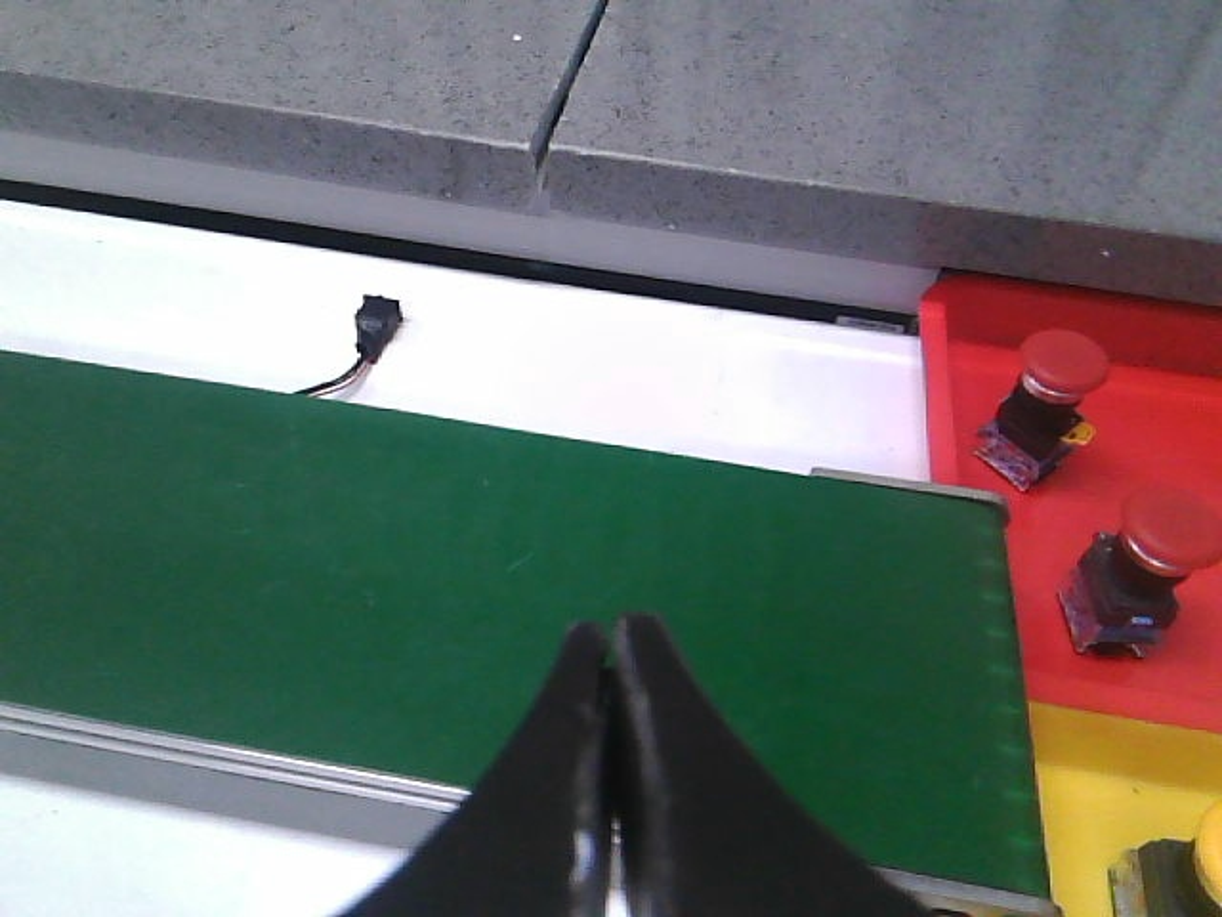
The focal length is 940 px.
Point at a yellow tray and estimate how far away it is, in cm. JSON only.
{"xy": [1127, 784], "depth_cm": 37.2}
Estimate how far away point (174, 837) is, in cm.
35.0
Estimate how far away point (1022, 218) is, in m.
0.463
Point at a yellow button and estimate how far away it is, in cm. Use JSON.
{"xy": [1207, 851], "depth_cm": 28.5}
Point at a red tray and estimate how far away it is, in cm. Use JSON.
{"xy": [1156, 411], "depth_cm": 50.5}
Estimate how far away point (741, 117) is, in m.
0.511
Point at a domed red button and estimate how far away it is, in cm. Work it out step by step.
Position in the image: (1173, 533)
Edge pixels: (1171, 490), (1171, 575)
Apparent size = 575 − 490 = 85 px
Actual size ≈ 3.5 cm
Depth = focal length × actual size ÷ apparent size = 940 × 3.5 ÷ 85 = 38.7 cm
